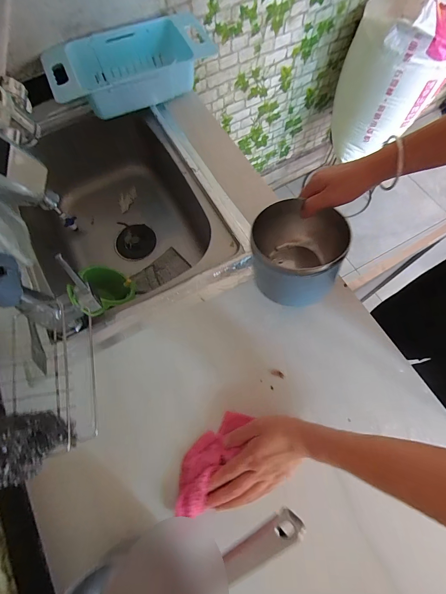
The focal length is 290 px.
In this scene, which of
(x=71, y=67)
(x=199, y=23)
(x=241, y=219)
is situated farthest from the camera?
(x=199, y=23)

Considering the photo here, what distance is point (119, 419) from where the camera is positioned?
17.22 inches

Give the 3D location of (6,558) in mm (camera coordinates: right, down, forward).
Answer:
(-260, 315, 348)

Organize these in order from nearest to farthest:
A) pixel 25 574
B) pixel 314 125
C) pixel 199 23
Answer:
pixel 25 574 → pixel 199 23 → pixel 314 125

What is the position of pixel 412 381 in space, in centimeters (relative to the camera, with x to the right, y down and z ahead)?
(29.5, 13.2, 45.1)

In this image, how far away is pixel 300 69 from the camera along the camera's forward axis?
1049 mm

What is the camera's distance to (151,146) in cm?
78.8

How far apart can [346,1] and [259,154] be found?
0.546 m

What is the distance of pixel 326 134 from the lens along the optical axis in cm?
144.6

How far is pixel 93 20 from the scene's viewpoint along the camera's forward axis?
66.1 cm

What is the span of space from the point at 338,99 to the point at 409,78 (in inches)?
9.07

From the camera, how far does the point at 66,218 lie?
766 mm

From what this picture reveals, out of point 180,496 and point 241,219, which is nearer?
point 180,496

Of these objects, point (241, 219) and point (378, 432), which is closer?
point (378, 432)

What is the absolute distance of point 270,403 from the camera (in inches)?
17.52

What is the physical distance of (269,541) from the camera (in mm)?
277

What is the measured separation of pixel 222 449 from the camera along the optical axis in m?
0.410

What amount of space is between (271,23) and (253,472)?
45.66 inches

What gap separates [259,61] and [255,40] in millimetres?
68

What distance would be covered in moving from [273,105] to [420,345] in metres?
1.012

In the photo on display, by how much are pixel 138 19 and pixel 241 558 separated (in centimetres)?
103.5

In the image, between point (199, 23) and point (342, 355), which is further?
point (199, 23)

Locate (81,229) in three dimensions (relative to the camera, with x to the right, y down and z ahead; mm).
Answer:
(-393, -187, 802)
